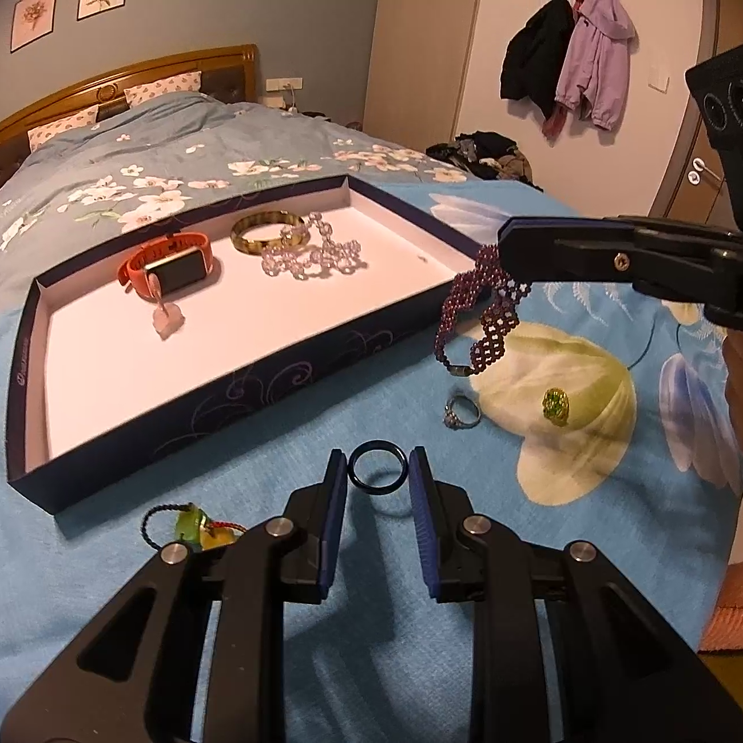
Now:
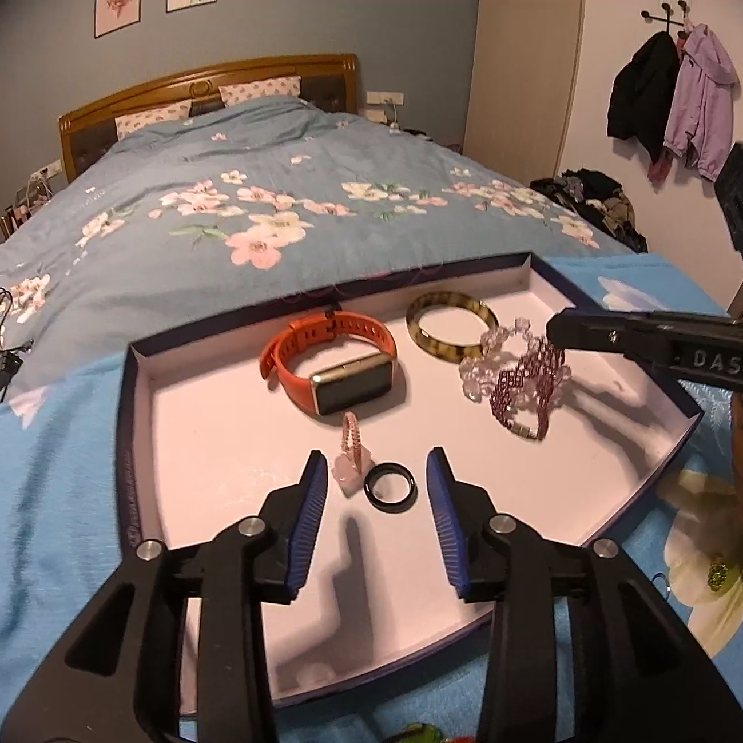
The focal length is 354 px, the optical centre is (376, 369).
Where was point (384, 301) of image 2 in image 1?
[215, 225]
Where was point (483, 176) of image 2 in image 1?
[364, 143]
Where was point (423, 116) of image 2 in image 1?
[322, 99]
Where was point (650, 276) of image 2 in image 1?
[496, 194]
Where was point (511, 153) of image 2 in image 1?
[408, 125]
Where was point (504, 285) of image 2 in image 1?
[327, 204]
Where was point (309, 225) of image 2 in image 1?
[189, 198]
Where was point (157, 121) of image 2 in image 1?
[67, 129]
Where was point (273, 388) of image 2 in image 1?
[128, 290]
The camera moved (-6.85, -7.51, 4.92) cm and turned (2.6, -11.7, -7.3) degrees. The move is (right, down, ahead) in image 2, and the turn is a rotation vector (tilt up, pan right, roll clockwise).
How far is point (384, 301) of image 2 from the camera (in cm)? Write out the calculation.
Match in image 1: (215, 225)
Lens distortion: too large to triangulate
Depth: about 22.5 cm
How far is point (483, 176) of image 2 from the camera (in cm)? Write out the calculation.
Match in image 1: (364, 143)
Lens distortion: too large to triangulate
Depth: about 83.6 cm
